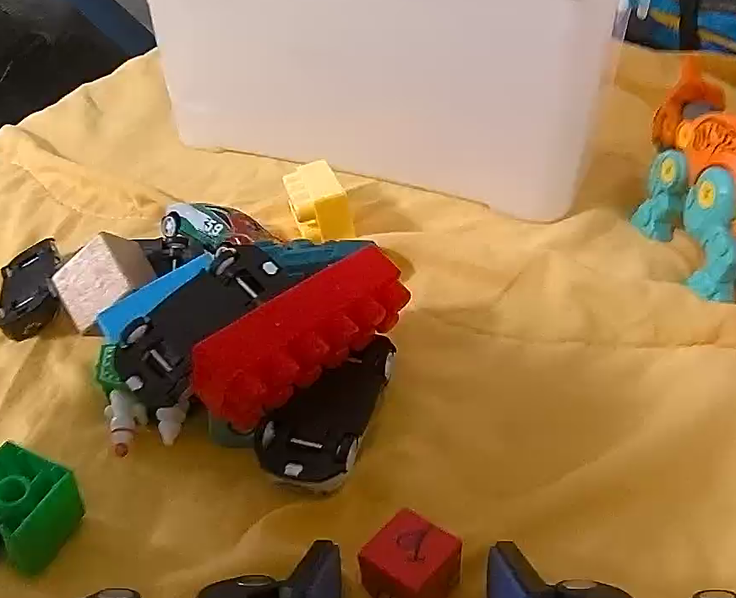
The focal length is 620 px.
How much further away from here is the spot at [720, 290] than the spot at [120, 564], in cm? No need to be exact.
approx. 8 cm
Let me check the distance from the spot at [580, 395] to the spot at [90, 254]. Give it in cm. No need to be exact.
approx. 18 cm
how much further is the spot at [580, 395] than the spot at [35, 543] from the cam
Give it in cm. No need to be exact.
approx. 5 cm
